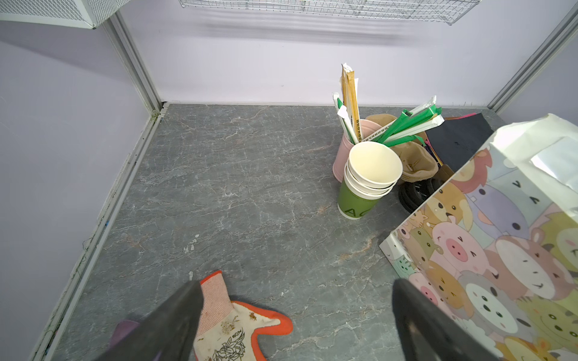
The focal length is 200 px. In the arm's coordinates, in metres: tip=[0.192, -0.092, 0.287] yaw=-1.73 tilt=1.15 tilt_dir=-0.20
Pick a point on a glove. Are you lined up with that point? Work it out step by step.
Glove: pixel (231, 322)
Where the gripper would land if lowered vertically: (275, 332)
Error right in the picture ≈ -0.066 m
Error up in the picture ≈ 0.011 m
Picture right, in the arm's axes = (cos(yaw), sin(yaw)) = (cos(-1.73), sin(-1.73)) = (-0.159, -0.987)
Picture up, in the arm's axes = (-sin(yaw), cos(yaw)) = (0.987, -0.159)
Move = error right × picture right + error up × picture up = -0.066 × (-0.159, -0.987) + 0.011 × (0.987, -0.159) = (0.021, 0.063) m
Target = tip + move = (0.192, -0.092) + (0.021, 0.063) = (0.213, -0.029) m
Length of the move = √(0.021² + 0.063²) = 0.066 m
Lined up (within 0.02 m)? 0.066 ≥ 0.02, so no
